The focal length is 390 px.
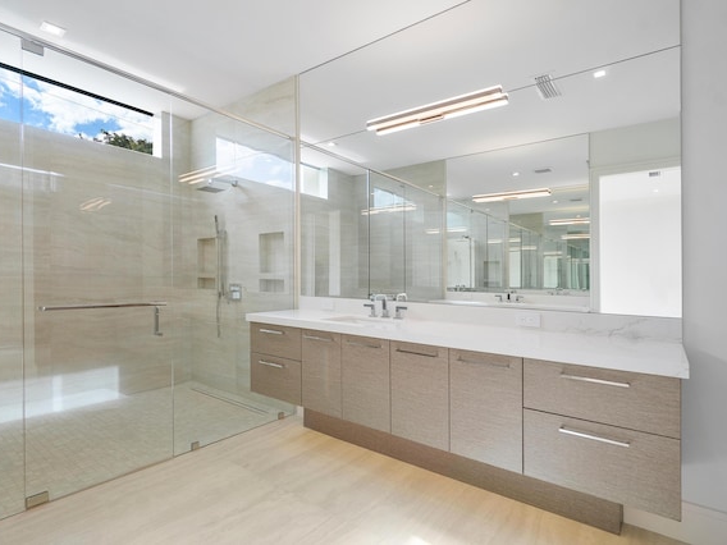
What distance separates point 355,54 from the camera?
276 cm

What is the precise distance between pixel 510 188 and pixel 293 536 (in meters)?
2.01

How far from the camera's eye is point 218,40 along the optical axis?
2.59 metres

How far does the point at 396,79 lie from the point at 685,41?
151 centimetres

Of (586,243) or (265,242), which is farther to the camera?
(265,242)

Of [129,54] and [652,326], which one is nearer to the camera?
[652,326]

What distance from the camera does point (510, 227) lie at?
215 cm

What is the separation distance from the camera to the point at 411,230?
102 inches

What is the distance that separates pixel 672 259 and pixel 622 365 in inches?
26.5

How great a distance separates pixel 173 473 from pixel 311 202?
2088mm

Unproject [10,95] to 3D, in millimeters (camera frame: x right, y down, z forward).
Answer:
(-1858, -934, 1983)

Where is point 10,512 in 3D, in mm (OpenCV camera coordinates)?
(-1660, 1129, 1771)

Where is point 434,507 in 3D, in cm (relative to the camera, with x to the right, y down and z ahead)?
(35, 115, 191)

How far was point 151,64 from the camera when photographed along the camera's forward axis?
9.46ft

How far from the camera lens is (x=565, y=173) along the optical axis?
200 centimetres

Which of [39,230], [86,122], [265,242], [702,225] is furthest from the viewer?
[265,242]

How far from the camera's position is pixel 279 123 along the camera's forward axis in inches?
128

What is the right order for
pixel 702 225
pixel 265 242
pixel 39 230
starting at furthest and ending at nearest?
1. pixel 265 242
2. pixel 39 230
3. pixel 702 225

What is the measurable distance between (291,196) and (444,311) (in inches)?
63.9

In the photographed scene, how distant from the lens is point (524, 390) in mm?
1603

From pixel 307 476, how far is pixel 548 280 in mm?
1691

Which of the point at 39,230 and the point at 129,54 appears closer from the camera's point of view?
the point at 39,230

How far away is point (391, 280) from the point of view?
8.88ft
